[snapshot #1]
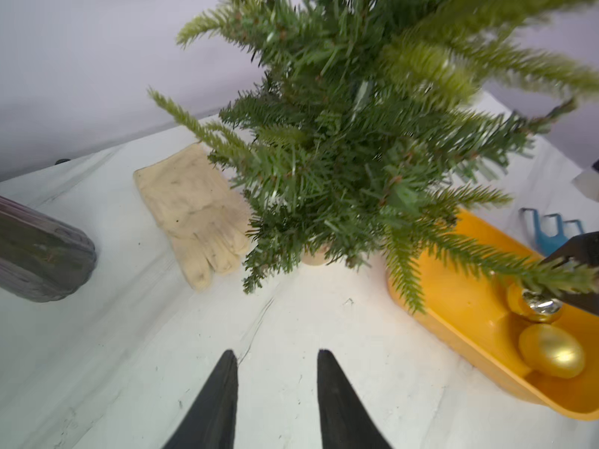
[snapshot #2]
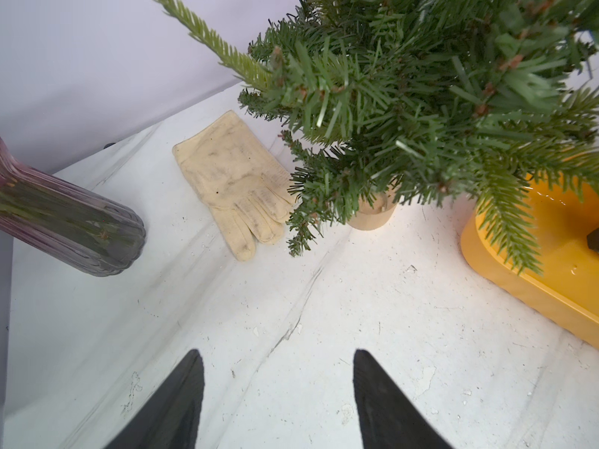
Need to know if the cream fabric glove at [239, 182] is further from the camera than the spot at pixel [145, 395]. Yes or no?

yes

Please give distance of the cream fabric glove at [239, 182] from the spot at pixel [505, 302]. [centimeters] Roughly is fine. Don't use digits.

thirty-eight centimetres

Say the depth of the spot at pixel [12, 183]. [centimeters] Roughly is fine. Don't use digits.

twenty-two centimetres

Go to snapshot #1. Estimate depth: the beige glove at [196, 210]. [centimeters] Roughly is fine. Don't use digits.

forty-one centimetres

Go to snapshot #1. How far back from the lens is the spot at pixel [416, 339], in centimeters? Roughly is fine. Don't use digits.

thirty-six centimetres

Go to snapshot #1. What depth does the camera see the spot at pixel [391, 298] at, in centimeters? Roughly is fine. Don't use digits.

thirty-nine centimetres

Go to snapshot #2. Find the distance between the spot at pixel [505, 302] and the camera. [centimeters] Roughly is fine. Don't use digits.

thirty-one centimetres

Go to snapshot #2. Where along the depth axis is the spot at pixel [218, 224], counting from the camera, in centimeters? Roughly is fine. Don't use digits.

thirty-eight centimetres

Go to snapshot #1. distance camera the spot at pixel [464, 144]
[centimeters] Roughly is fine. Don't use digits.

sixteen centimetres

